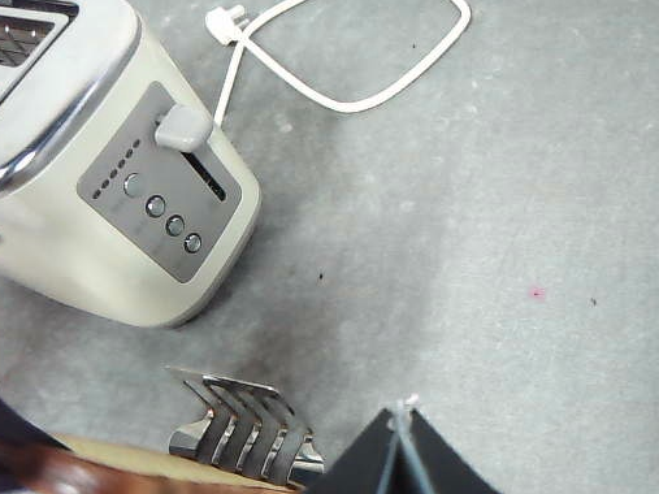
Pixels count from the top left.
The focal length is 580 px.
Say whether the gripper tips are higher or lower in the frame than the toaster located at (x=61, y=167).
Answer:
lower
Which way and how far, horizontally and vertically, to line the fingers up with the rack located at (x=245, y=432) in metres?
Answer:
0.110m to the left; 0.149m down
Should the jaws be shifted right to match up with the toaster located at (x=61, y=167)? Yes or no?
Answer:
no
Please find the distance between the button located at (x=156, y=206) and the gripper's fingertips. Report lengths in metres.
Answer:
approx. 0.288m
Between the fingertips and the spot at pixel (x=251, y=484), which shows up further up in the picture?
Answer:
the fingertips
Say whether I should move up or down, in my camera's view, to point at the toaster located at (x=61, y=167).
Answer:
up
